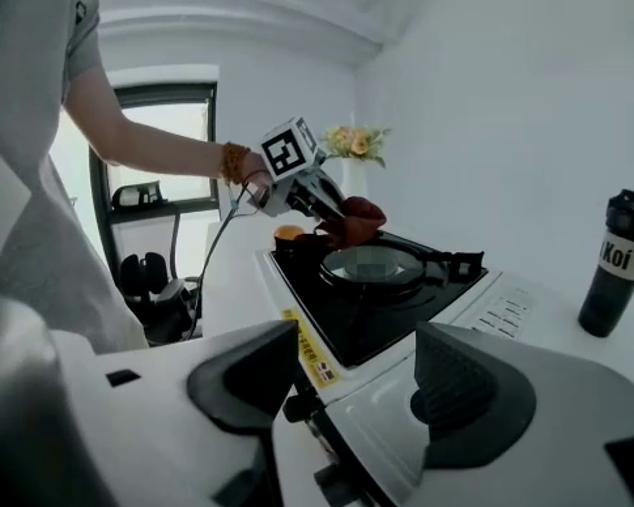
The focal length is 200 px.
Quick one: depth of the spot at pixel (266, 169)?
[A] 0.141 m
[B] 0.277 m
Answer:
B
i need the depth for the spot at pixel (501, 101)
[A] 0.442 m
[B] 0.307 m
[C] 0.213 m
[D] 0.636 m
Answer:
A
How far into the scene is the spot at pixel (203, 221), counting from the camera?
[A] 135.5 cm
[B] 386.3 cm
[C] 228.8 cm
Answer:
A
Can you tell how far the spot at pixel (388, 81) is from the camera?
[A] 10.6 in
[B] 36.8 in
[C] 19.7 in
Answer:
B
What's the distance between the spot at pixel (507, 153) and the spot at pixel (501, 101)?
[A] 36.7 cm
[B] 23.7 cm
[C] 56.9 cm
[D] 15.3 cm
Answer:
B
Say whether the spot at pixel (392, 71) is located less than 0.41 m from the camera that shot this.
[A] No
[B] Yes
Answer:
A
